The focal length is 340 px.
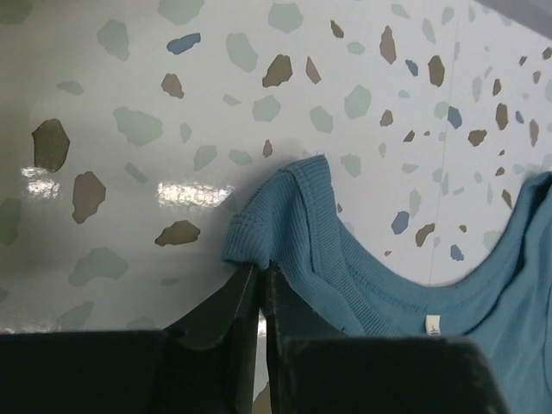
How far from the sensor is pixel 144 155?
0.472ft

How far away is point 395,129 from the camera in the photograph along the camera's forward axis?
20.0 centimetres

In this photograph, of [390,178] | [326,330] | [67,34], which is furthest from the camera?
[390,178]

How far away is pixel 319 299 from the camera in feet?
0.565

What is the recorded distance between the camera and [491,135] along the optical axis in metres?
0.237

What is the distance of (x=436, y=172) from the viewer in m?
0.217

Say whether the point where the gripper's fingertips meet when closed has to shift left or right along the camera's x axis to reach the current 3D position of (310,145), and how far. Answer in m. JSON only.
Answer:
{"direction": "right", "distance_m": 0.024}

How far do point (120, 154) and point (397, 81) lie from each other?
15.8cm

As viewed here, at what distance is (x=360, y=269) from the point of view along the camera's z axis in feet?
0.624

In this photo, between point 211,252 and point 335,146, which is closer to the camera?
point 211,252

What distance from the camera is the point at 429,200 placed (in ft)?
0.706

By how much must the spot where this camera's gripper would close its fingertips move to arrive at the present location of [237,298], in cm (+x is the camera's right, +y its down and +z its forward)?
(-0.4, 0.1, -5.1)

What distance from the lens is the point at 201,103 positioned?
0.152 m

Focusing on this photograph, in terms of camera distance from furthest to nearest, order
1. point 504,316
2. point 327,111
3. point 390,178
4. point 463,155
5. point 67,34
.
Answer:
point 504,316 > point 463,155 > point 390,178 > point 327,111 > point 67,34

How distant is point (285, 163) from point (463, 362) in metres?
0.145

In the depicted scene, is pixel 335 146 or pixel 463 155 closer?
pixel 335 146

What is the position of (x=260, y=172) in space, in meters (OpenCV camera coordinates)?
(-0.010, -0.019, 0.166)

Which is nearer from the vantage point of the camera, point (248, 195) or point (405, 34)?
point (248, 195)

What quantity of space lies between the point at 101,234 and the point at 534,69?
0.314 meters

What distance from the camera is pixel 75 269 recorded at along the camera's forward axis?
5.34 inches

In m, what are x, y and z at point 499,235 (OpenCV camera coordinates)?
(0.163, 0.019, 0.248)

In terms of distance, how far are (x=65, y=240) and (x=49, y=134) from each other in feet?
0.138

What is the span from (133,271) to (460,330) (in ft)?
0.703

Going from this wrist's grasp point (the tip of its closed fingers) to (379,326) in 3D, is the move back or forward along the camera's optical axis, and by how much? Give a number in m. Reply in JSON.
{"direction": "forward", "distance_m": 0.049}

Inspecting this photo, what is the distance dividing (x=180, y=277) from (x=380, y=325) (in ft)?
0.393

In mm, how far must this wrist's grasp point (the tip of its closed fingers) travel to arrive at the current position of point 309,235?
30

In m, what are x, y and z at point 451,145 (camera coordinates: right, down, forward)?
(0.112, -0.043, 0.221)
